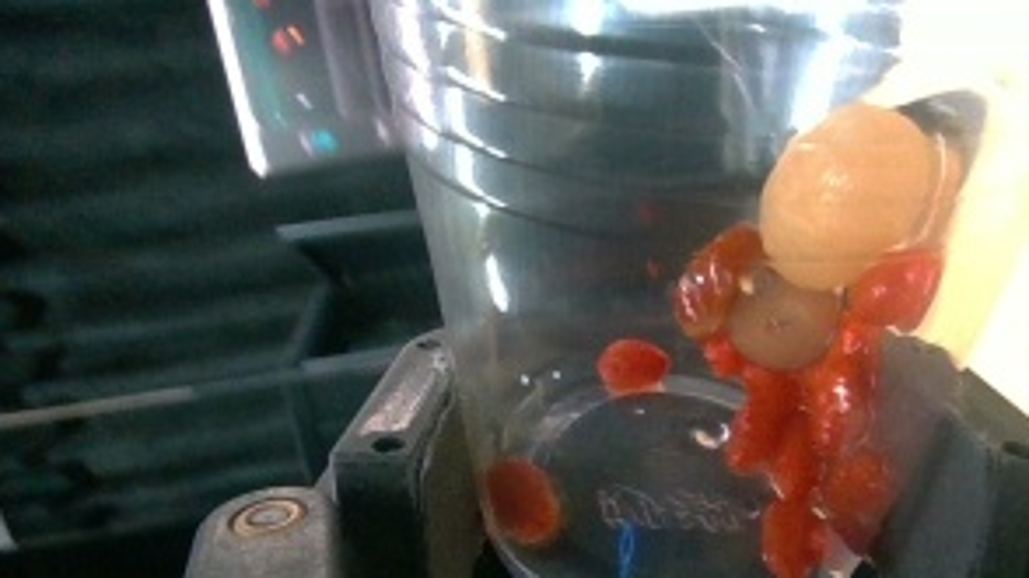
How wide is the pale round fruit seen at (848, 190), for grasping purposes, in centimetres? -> 1.5 centimetres
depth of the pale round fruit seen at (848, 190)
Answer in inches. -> 2.4 inches
